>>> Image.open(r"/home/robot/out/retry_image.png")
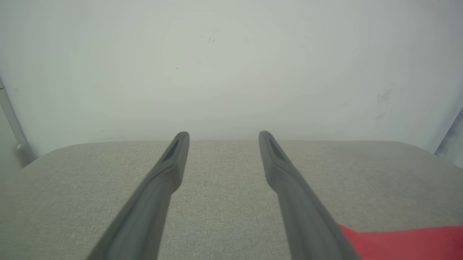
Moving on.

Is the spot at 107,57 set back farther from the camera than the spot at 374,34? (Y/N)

N

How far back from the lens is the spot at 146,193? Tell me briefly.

The camera is 0.065 m from the spot at 146,193.

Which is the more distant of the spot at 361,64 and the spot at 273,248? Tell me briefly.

The spot at 361,64 is further away.

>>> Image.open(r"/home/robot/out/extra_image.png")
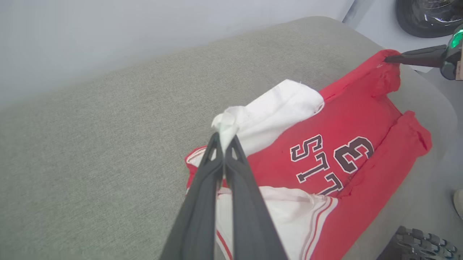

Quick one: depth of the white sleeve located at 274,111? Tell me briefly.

I'd say 0.130 m.

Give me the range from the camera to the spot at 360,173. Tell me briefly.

0.273 m from the camera.

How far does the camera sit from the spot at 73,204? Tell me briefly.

Approximately 0.214 m.

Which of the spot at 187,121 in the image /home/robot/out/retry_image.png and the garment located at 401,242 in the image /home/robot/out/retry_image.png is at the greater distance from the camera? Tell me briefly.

The farther one is the spot at 187,121 in the image /home/robot/out/retry_image.png.

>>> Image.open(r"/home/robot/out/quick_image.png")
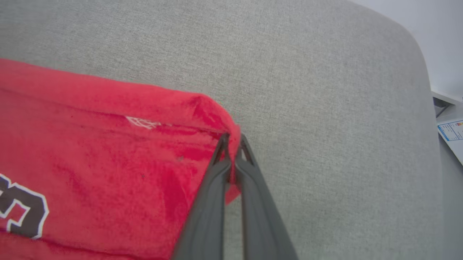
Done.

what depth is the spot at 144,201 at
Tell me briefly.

0.151 m from the camera.

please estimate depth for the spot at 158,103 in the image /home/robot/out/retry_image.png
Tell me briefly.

Estimated at 0.608 m.

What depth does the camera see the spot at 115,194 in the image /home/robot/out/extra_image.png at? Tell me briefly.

0.225 m or so.

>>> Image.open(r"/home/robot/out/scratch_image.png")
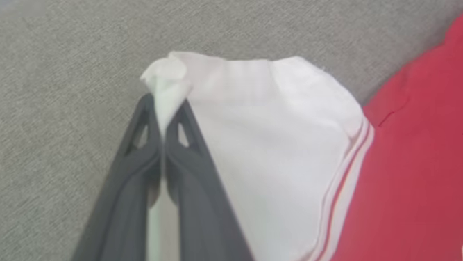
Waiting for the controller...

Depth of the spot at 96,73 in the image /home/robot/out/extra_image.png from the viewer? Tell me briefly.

The spot at 96,73 in the image /home/robot/out/extra_image.png sits about 0.505 m away.

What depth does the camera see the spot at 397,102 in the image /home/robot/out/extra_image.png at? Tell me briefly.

Looks like 0.380 m.

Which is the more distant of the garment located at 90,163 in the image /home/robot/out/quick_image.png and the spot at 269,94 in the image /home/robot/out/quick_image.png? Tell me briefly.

The spot at 269,94 in the image /home/robot/out/quick_image.png is the more distant one.

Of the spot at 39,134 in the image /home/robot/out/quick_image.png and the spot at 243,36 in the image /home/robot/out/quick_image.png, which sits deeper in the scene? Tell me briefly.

The spot at 243,36 in the image /home/robot/out/quick_image.png is further.

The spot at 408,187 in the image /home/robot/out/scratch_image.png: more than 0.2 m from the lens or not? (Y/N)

Y

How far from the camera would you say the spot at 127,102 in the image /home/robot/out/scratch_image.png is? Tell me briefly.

About 0.232 m.

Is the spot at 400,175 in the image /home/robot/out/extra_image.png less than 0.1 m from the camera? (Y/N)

N

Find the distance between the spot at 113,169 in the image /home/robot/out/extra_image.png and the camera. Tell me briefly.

I'd estimate 0.241 m.

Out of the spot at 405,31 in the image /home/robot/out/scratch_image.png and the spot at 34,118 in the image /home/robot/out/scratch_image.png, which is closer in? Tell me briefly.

The nearer one is the spot at 34,118 in the image /home/robot/out/scratch_image.png.

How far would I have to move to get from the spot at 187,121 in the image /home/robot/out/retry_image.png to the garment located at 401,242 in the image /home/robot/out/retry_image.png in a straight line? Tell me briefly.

Roughly 0.605 m.

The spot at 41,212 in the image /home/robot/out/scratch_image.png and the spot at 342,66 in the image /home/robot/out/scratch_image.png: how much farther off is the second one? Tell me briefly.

The spot at 342,66 in the image /home/robot/out/scratch_image.png sits 0.060 m further back.

